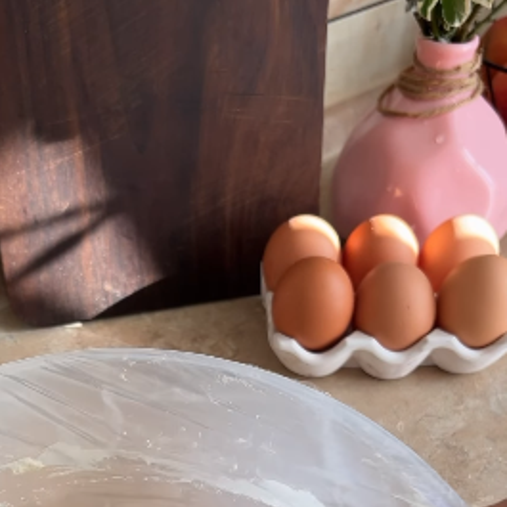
> Compute the depth of the brown egg near (314, 303) in camera coordinates. In mm, please.
It's about 846 millimetres away.
> how wide the brown egg near (314, 303) is? In mm, please.
About 45 millimetres across.
